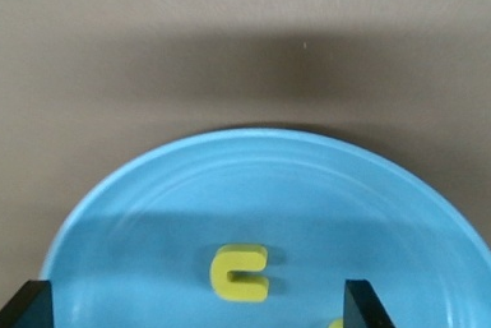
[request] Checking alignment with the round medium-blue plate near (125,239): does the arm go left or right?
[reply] Left.
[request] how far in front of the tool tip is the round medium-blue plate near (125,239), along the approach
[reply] Approx. 4.6cm.
